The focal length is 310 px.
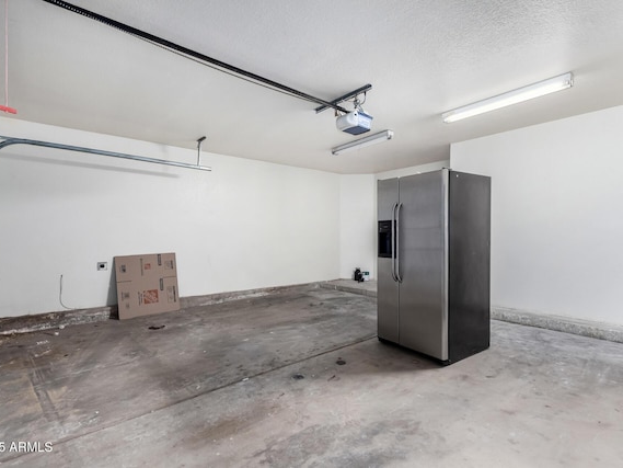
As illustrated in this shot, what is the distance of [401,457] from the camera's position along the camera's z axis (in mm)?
1871

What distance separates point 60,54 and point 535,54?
13.5ft

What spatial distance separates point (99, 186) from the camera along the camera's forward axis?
16.8ft

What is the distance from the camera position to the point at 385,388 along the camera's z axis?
271cm

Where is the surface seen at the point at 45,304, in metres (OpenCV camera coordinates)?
(-3.82, 1.01, 4.69)

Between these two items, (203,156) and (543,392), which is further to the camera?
(203,156)

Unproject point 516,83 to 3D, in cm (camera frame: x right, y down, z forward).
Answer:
(214, -156, 316)

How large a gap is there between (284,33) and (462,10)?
1298 millimetres

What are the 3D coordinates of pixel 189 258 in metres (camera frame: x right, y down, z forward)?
(-2.25, 0.45, 5.95)

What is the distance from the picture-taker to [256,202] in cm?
679

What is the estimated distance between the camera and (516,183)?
469 centimetres

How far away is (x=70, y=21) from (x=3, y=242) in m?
3.62

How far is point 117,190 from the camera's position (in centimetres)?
528

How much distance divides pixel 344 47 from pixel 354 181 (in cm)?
577

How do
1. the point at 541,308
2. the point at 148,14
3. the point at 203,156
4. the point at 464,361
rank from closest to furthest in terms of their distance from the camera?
the point at 148,14, the point at 464,361, the point at 541,308, the point at 203,156

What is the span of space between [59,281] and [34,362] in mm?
1712

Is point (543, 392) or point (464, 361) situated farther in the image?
point (464, 361)

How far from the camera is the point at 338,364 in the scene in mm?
3223

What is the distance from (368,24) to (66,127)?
4.77 m

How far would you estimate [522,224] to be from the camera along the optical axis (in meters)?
4.63

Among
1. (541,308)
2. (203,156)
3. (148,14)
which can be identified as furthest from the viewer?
(203,156)

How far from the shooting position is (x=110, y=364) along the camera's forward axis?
132 inches

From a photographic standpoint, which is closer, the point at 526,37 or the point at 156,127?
the point at 526,37
